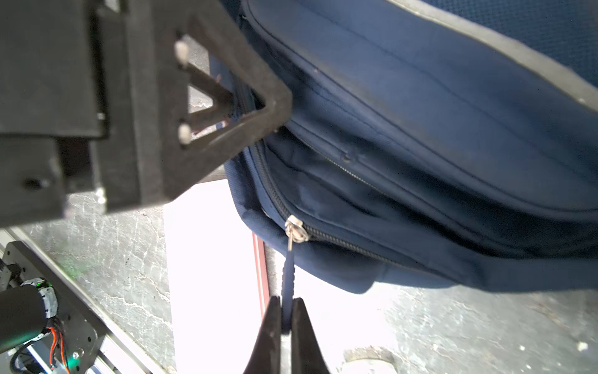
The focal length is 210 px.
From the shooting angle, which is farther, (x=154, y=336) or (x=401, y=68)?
(x=154, y=336)

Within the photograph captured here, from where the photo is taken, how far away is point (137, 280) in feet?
0.80

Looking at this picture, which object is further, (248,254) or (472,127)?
(248,254)

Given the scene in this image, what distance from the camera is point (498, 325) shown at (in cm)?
15.2

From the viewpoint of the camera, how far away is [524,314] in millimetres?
148

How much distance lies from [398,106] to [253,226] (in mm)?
115

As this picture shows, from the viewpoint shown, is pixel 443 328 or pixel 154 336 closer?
pixel 443 328

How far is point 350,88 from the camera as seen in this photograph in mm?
123

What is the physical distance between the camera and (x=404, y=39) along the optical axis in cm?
12.3

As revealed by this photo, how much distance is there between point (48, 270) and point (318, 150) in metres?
0.39

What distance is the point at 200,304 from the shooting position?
0.18m

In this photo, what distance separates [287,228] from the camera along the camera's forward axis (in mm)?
139

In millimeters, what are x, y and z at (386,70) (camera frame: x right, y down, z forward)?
(59, -64, 124)

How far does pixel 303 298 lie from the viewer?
18.9 centimetres

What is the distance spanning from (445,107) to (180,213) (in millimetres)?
211

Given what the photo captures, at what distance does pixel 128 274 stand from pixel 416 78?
1.081ft

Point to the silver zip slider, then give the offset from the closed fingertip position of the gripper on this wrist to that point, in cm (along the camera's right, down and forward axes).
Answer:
(296, 231), offset (0.7, -2.3, 4.2)

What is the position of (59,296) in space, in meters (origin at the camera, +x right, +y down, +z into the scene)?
(-0.291, 0.131, 0.266)
